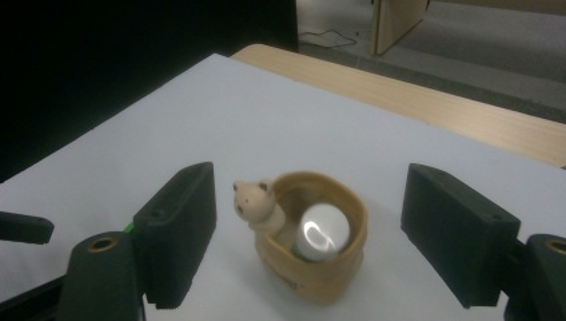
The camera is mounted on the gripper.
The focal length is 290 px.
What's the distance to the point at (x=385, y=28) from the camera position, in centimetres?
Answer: 165.4 centimetres.
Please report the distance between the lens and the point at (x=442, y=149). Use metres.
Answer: I'd estimate 0.313 metres.
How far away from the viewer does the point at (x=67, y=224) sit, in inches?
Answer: Around 12.5 inches.
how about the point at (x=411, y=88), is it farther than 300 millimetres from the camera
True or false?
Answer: true
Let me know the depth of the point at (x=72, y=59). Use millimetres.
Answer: I'd say 622 millimetres.
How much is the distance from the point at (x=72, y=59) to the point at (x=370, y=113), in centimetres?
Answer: I'd say 63.9 centimetres.
